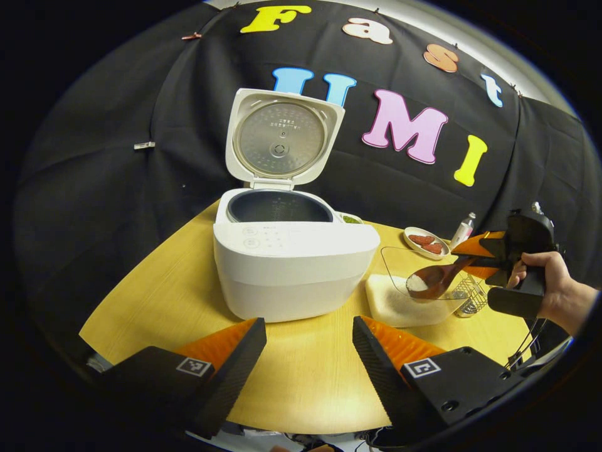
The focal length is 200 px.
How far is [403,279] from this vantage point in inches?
16.88

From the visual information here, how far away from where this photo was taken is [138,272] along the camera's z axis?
30.7cm

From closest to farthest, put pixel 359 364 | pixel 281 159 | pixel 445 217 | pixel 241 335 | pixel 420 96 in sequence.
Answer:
pixel 241 335
pixel 359 364
pixel 281 159
pixel 420 96
pixel 445 217

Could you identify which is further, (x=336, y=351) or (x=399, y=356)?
(x=336, y=351)

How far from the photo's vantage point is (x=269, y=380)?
193 mm

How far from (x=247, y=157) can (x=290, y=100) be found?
168 mm

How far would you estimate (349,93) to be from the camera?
0.601 meters

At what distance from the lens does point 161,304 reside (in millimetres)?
263

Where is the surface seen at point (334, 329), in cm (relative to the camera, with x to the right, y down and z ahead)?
(5.7, 20.3, 30.1)

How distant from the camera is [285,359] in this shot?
233mm

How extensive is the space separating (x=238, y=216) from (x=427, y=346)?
0.348 m

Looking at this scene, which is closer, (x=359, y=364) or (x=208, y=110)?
(x=359, y=364)

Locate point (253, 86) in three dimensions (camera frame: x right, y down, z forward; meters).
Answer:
(-0.197, -0.634, 0.603)

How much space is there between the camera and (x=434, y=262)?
55.6 centimetres

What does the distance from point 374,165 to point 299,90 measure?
0.460 m

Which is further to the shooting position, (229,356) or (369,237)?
(369,237)

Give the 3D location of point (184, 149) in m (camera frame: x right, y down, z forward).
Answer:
(-0.492, -0.369, 0.684)

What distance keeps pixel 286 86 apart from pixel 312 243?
0.747 meters

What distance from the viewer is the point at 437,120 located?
1.896 ft

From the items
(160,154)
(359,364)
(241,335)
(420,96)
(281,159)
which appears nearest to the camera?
(241,335)

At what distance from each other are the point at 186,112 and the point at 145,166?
1.018ft

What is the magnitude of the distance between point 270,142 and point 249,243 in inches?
11.67

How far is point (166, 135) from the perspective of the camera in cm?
62.4
